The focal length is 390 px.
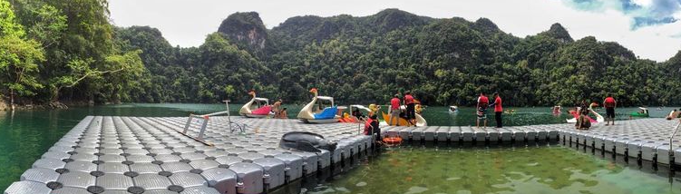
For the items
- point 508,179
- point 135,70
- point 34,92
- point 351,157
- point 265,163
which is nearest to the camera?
point 265,163

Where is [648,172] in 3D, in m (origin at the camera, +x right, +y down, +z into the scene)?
(7.93, 1.95, 9.71)

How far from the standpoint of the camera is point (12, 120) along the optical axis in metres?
23.3

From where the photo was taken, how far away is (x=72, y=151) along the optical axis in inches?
303

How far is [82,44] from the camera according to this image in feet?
133

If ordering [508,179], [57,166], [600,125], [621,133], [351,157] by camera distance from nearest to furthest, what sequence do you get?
[57,166], [508,179], [351,157], [621,133], [600,125]

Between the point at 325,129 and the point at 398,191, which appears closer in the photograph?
the point at 398,191

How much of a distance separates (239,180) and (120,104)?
74641 millimetres

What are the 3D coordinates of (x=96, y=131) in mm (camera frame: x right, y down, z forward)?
(-7656, 1100, 12569)

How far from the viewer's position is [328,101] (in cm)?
2473

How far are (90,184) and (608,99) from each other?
19.8 metres

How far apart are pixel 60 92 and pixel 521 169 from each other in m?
49.4

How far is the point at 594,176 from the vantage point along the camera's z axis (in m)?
9.46

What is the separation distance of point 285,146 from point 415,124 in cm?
1162

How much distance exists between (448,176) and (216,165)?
556 centimetres

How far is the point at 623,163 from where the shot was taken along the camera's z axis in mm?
11070

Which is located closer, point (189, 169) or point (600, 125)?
point (189, 169)

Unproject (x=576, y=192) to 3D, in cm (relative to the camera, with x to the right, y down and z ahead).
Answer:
(480, 195, 774)

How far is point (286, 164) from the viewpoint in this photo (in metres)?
8.06

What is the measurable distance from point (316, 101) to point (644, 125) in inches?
657

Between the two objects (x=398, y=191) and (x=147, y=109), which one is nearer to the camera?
(x=398, y=191)

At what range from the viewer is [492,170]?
10305mm

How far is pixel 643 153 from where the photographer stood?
35.8 ft
